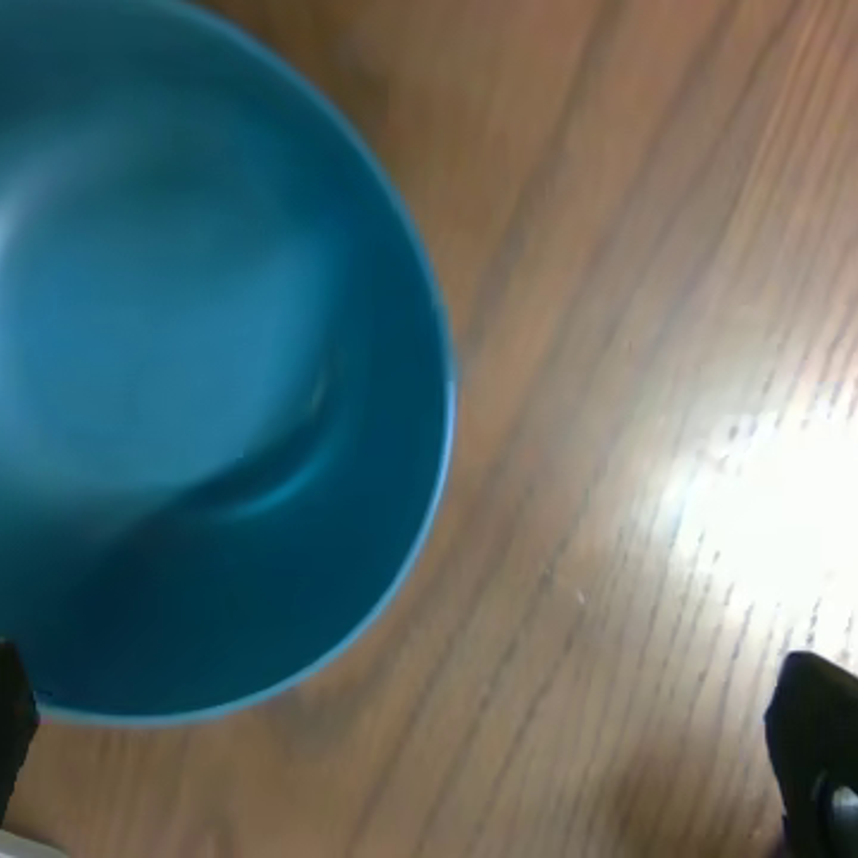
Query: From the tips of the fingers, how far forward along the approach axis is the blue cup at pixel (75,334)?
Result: 150 mm ahead.
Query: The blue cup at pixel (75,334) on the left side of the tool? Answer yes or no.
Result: yes
